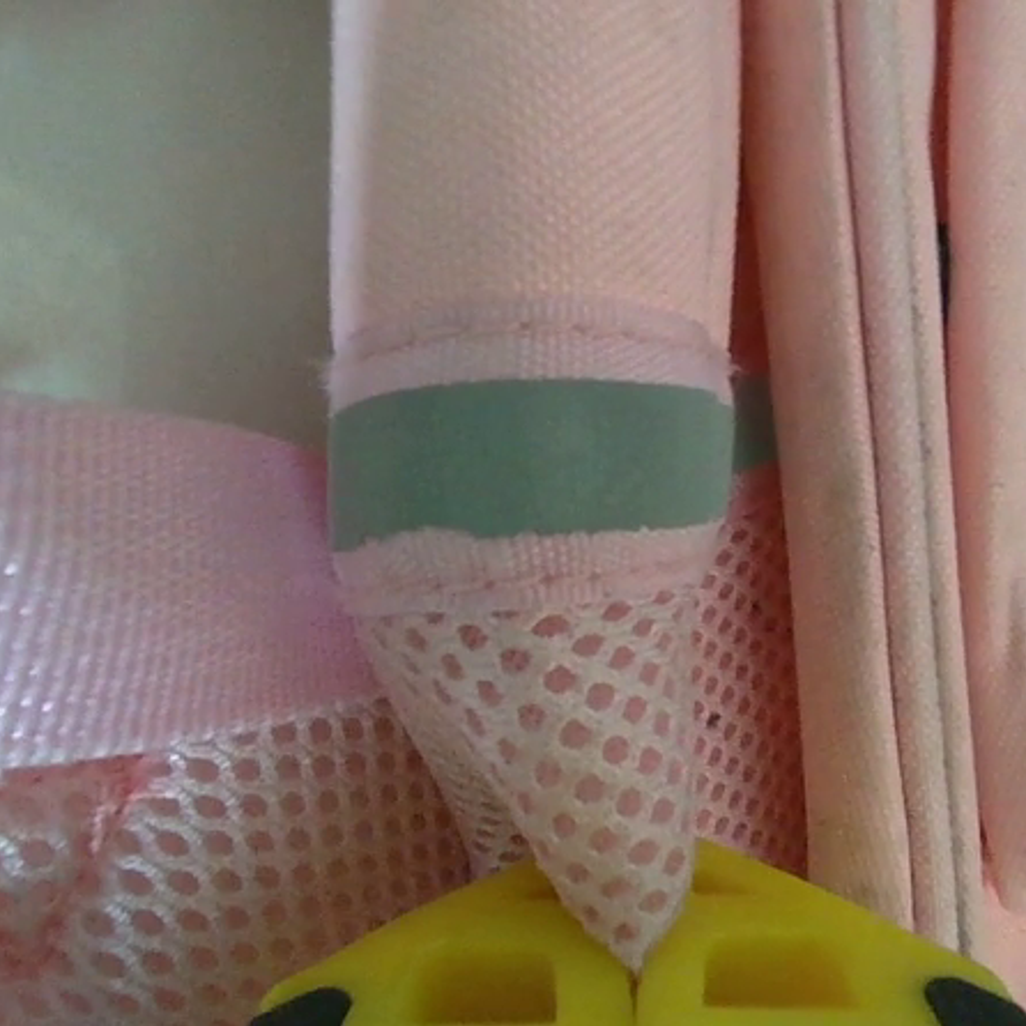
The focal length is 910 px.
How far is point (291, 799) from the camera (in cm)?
7.7
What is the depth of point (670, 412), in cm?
6.4
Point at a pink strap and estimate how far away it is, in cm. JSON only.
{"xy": [60, 631], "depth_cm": 6.7}
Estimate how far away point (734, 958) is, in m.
0.070
